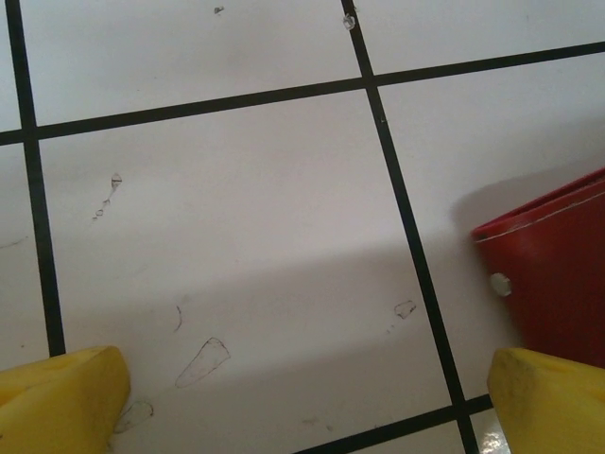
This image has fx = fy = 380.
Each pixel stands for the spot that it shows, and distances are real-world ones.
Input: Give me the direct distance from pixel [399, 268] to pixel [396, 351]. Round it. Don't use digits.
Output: Two centimetres
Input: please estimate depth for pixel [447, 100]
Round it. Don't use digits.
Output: Twelve centimetres
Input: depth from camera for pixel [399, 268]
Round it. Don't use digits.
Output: Eleven centimetres
